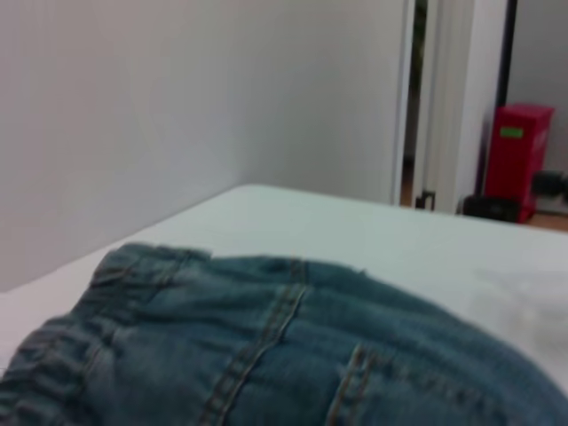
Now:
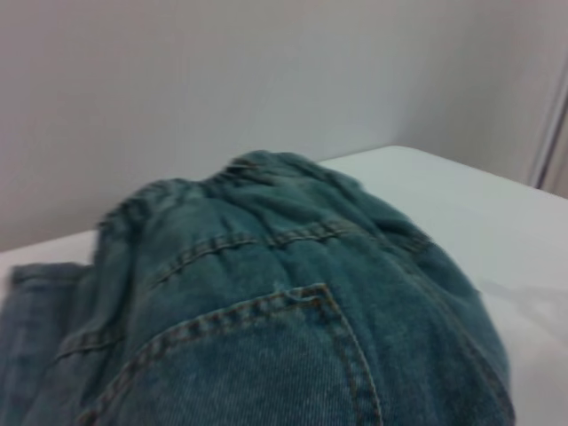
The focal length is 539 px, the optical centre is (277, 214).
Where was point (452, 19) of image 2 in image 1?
[265, 55]
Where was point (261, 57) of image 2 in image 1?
[50, 136]
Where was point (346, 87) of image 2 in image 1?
[166, 143]
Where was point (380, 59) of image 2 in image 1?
[197, 109]
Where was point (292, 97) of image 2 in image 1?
[102, 167]
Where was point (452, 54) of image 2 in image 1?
[275, 87]
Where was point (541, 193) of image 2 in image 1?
[377, 207]
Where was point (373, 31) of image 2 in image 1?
[180, 83]
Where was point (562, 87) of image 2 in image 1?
[399, 91]
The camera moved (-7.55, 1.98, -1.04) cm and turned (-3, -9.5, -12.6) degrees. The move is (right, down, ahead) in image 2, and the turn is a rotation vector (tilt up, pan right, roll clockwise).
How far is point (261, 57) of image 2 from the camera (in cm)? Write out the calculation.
Match in image 1: (50, 136)
Lens distortion: small
With the camera's turn undone = (50, 136) rotated by (3, 9.5, 12.6) degrees = (171, 75)
Shift in x = 171 - 261 = -90 px
Pixels from centre = 171 - 277 = -106 px
Depth = (focal length * move right - pixels from centre * move ahead) / shift = (539 * (-7.55) - (-106) * (-1.04)) / (-90) = (-4069.45 - 110.24) / (-90) = -4179.69 / (-90) = 46.4 cm
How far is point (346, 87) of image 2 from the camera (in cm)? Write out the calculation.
Match in image 1: (166, 143)
Lens distortion: small
With the camera's turn undone = (166, 143) rotated by (3, 9.5, 12.6) degrees = (277, 103)
Shift in x = 277 - 346 = -69 px
Pixels from centre = 277 - 277 = 0 px
Depth = (focal length * move right - pixels from centre * move ahead) / shift = (539 * (-7.55) - 0 * (-1.04)) / (-69) = (-4069.45 - 0) / (-69) = -4069.45 / (-69) = 59.0 cm
